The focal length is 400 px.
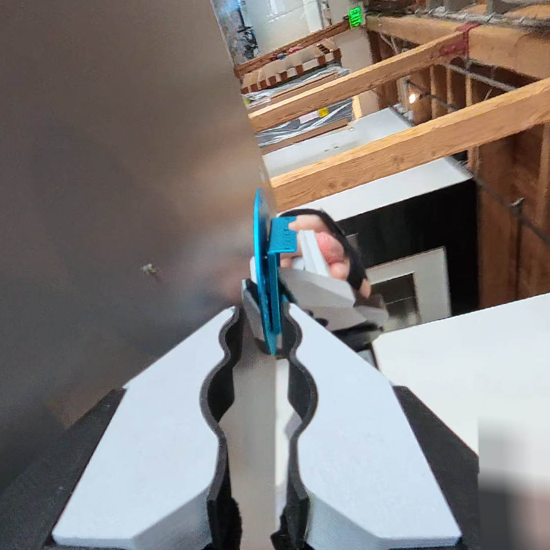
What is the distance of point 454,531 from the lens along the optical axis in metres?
0.058

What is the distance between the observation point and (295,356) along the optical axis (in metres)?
0.104

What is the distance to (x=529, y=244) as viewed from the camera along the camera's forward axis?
14.473 ft

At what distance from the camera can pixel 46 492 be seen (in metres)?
0.064

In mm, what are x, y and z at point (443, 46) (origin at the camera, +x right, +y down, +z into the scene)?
(1599, -2077, 4336)

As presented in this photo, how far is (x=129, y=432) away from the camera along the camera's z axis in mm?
78

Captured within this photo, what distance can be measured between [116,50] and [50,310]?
0.156 m

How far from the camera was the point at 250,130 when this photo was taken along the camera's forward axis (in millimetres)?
618

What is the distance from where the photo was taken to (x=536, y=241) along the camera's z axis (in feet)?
13.894

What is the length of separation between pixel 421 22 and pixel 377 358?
14.260 ft

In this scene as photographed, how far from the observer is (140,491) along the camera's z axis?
0.212 ft

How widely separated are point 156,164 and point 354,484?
0.193 metres

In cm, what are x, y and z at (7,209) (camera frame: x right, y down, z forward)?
(-6.8, -1.5, 10.6)

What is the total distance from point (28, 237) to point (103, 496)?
0.075m

